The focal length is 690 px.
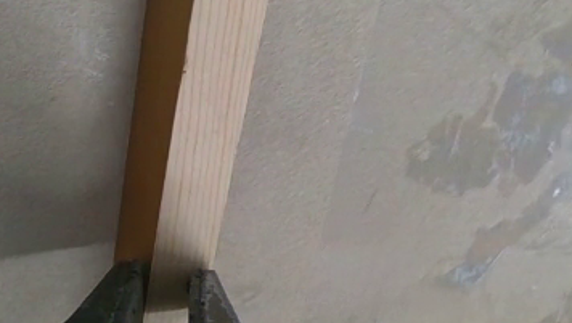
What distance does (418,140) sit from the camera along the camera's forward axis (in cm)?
19.1

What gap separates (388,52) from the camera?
0.170 meters

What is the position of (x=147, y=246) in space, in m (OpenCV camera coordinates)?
(-0.029, 0.018, 0.142)

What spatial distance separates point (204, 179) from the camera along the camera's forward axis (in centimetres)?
14.0

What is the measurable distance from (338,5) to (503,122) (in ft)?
0.244

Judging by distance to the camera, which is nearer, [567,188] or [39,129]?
[39,129]

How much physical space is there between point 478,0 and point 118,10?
9.2cm

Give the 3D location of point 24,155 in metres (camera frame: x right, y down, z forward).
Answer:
(-0.053, -0.001, 0.134)

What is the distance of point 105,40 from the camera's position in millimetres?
131

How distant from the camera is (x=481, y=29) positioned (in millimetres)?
182

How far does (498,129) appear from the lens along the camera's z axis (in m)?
0.205

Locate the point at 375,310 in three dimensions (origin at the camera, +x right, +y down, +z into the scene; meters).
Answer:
(0.027, 0.047, 0.220)

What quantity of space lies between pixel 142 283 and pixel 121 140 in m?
0.032

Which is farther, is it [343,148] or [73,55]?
[343,148]

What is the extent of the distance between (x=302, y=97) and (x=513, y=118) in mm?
74

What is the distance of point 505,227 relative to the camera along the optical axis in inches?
9.15

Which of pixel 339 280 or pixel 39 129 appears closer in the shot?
pixel 39 129

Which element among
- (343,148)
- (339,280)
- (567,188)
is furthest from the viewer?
(567,188)

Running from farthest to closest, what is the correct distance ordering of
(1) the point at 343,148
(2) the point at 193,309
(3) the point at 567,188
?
(3) the point at 567,188
(1) the point at 343,148
(2) the point at 193,309

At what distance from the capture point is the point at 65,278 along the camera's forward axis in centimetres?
15.4

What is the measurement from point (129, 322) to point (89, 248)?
51 millimetres

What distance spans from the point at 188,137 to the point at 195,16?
24 mm

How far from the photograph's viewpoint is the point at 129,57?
0.136 meters
